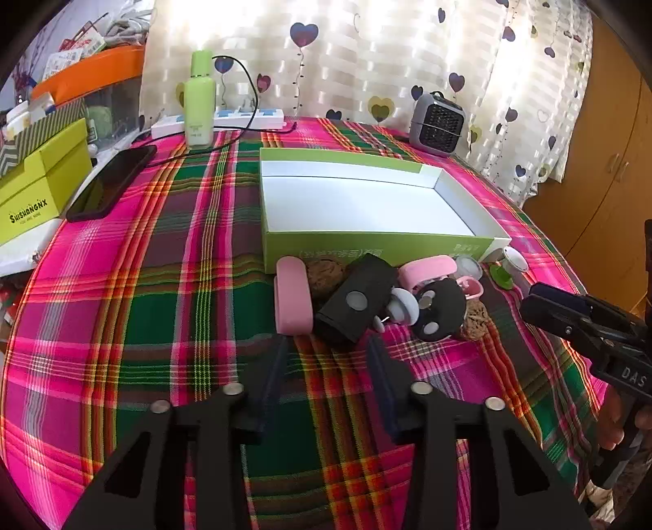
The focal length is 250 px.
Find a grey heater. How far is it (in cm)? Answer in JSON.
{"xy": [438, 122], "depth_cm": 40.8}
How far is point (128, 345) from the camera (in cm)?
11.4
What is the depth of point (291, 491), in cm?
8.4
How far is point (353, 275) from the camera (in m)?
0.15
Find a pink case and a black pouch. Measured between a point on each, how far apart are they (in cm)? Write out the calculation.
Pink case: at (292, 300), depth ~ 13.4 cm
Black pouch: at (359, 302), depth ~ 14.0 cm
Offset in the image plane ~ 3.7 cm
Depth offset = 14.0 - 13.4 = 0.6 cm
Distance = sqrt(offset in the image plane**2 + depth offset**2) = sqrt(3.7**2 + 0.6**2) = 3.7 cm
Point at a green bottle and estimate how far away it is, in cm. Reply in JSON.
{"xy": [200, 102], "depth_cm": 24.8}
